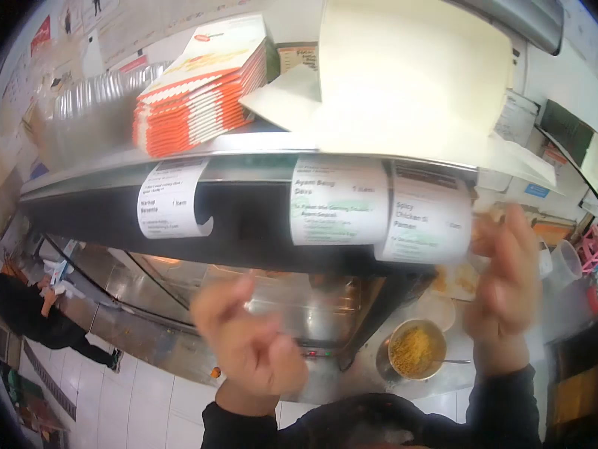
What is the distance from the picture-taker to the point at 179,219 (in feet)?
0.455

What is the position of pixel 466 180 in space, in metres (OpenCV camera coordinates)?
(0.117, -0.032, 0.128)

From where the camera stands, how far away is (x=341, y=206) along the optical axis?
126 millimetres

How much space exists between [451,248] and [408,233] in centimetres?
3.2

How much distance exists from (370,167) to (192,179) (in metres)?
0.116

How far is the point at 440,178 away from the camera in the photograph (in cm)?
12.9

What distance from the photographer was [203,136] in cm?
13.8

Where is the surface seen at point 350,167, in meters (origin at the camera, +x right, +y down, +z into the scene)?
(0.031, -0.035, 0.136)

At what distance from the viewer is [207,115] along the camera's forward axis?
0.136 meters

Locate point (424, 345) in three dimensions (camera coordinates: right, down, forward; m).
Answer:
(0.371, 0.359, 0.543)

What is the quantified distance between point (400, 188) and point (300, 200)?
5.9 cm

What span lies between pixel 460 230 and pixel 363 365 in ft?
2.066

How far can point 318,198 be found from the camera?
0.128 metres

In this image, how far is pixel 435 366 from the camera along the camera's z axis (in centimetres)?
50.2

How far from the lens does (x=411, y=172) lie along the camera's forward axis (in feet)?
0.438

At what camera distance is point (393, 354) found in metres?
0.561
